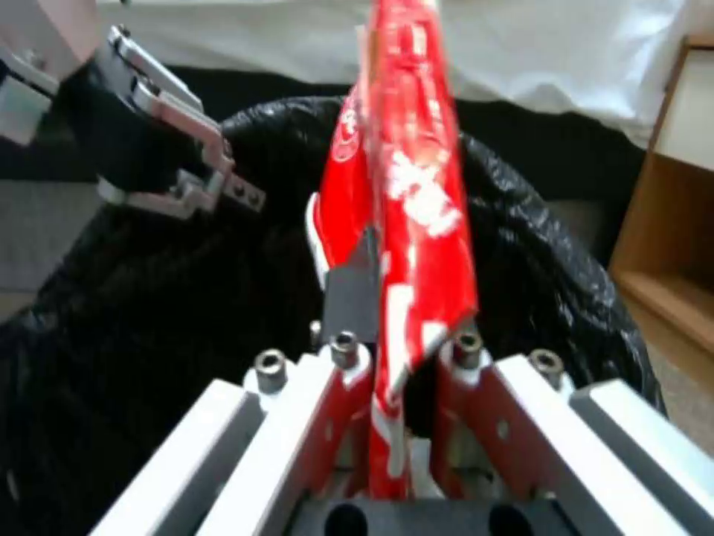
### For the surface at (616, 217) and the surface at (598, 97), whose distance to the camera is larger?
the surface at (616, 217)

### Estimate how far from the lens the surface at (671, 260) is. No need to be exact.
82 centimetres

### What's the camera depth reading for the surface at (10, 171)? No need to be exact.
48 centimetres

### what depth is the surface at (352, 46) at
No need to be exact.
50 centimetres

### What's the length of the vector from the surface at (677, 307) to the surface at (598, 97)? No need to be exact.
37 centimetres

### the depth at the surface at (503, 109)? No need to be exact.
61 centimetres

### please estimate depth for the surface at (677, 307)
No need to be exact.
72 centimetres

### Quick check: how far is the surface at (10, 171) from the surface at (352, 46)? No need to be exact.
48 centimetres

